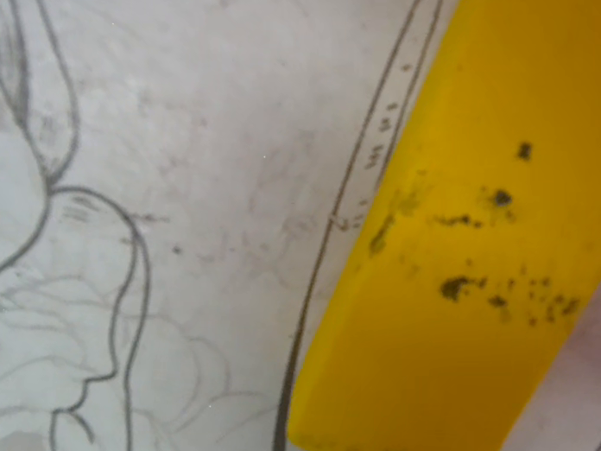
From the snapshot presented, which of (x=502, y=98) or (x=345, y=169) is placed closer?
(x=502, y=98)

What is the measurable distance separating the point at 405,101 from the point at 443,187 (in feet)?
0.054

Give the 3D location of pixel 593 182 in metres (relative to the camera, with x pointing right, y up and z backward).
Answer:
(0.036, 0.005, -0.066)

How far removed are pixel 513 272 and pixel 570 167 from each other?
0.015m

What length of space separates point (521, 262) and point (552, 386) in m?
0.036

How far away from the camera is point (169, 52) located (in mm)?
81

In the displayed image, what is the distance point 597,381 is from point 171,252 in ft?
0.239

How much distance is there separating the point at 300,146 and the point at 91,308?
0.133 ft

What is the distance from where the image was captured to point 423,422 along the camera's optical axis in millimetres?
83

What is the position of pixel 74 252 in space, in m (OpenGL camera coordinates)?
(-0.032, -0.003, -0.094)

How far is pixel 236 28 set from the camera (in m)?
0.079

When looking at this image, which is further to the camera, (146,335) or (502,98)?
(146,335)

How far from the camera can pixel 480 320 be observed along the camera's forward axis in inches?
2.95

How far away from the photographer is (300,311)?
0.095 m

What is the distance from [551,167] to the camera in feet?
0.215

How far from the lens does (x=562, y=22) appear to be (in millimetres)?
59

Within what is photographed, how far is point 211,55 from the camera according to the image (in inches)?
3.17

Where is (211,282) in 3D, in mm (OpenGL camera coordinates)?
(-13, -8, -94)

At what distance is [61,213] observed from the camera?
9.2cm
